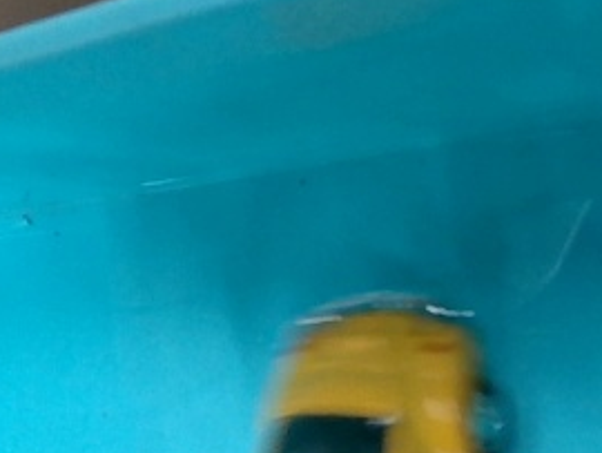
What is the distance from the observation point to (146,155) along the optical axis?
0.574 ft

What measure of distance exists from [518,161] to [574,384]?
0.153ft

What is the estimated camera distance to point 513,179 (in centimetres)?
17.4

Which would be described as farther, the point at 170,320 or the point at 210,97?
the point at 170,320

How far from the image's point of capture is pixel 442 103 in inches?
5.69

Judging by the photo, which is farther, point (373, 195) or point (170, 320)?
point (170, 320)

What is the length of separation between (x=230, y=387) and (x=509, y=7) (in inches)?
5.56

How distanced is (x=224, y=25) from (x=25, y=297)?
175 mm

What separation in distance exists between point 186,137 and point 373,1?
7.4 cm

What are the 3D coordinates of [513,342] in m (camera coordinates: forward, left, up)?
(0.176, -0.044, -0.024)

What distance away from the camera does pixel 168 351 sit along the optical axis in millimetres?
225

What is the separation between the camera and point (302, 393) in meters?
0.15

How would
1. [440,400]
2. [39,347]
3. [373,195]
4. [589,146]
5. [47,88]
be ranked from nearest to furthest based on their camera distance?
[47,88] < [440,400] < [589,146] < [373,195] < [39,347]

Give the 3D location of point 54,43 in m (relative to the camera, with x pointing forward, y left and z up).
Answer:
(0.101, 0.027, 0.021)

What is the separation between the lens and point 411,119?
15.6 cm

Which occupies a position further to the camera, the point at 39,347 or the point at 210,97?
the point at 39,347

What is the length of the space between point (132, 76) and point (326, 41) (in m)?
0.03

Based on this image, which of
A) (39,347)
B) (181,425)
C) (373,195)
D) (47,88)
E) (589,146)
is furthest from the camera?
(39,347)

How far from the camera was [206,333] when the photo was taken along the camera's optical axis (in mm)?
218

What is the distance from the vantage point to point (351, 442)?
0.459 feet

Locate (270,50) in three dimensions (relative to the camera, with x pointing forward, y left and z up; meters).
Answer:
(0.106, 0.003, 0.022)

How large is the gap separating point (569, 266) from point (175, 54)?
0.10 m

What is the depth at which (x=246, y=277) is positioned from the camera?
21.1cm
